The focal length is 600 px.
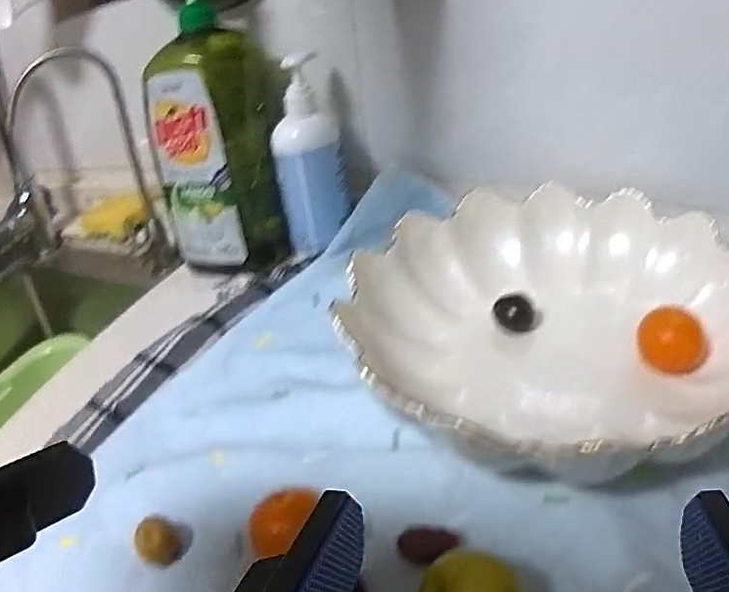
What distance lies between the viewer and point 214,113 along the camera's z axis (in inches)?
18.68

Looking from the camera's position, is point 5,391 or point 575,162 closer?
point 575,162

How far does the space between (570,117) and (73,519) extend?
0.46 meters

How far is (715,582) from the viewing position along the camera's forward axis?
79 mm

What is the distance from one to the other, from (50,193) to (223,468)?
2.274 ft

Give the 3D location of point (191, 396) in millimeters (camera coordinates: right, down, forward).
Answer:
(-125, 68, 411)

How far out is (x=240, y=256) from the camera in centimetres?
54.5

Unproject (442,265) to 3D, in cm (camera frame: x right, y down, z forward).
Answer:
(5.8, -2.3, 44.9)

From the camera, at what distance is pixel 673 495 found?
27.3 centimetres

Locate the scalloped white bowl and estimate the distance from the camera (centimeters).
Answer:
(417,290), 43.2 centimeters

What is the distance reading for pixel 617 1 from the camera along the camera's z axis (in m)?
0.37

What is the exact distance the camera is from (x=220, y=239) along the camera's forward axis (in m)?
0.54

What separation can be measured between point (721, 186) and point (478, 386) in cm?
25.2

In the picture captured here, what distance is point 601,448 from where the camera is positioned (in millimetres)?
229

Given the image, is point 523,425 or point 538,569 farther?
point 523,425

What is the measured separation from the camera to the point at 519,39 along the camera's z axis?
0.43 meters

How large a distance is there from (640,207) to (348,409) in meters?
0.27

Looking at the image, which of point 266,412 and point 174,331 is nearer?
point 266,412
